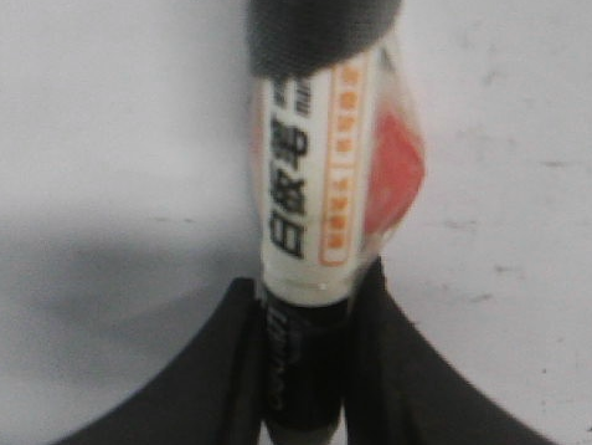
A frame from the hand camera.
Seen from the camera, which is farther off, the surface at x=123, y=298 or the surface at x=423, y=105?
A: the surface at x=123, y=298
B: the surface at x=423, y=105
A
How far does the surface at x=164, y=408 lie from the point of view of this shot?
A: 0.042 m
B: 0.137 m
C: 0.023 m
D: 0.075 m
D
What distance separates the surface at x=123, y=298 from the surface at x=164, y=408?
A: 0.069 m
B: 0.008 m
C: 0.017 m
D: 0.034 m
A
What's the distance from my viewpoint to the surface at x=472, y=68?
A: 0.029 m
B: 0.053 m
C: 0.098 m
C
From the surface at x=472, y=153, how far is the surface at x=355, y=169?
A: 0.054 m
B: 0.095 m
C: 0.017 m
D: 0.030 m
D
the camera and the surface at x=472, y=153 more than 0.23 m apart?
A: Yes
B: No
B
